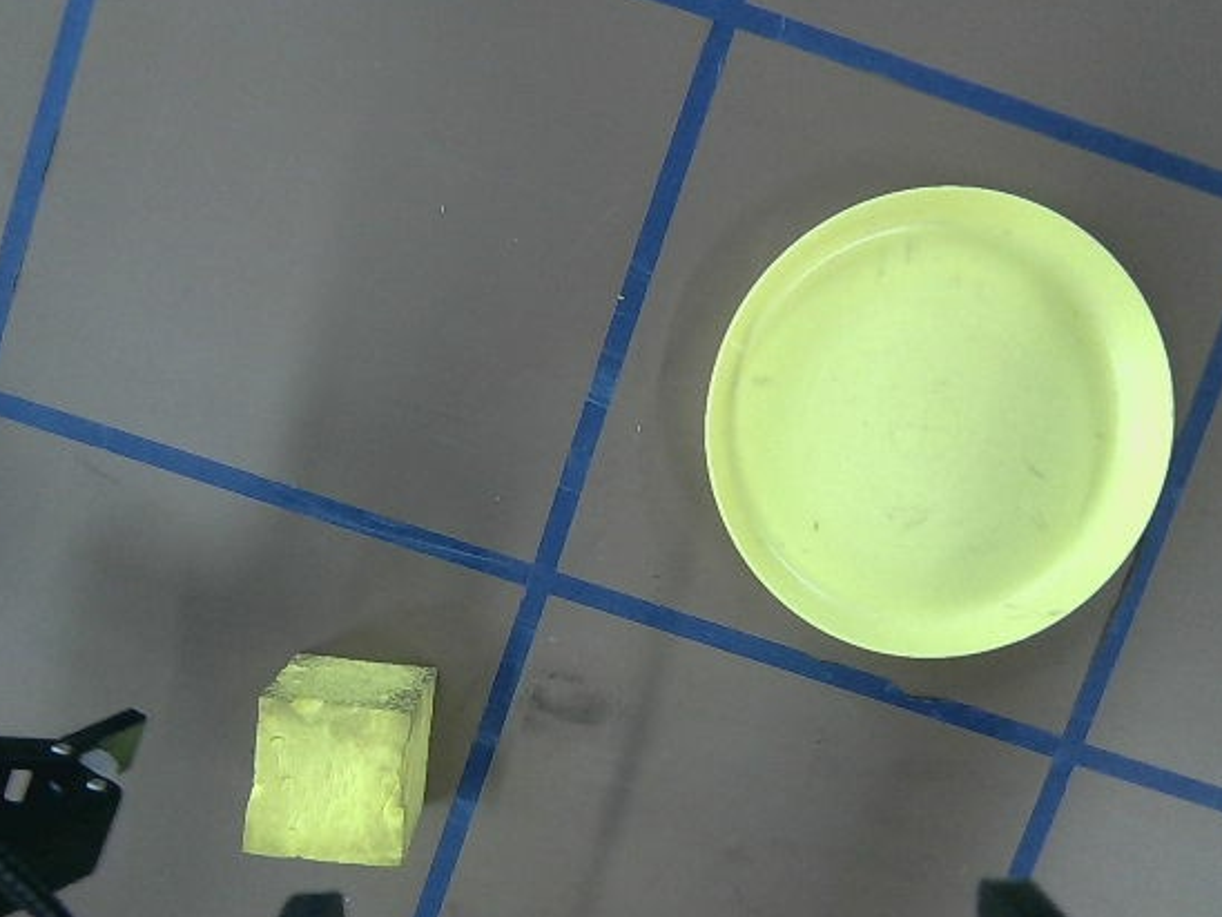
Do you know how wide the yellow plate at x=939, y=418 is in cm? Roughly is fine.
18

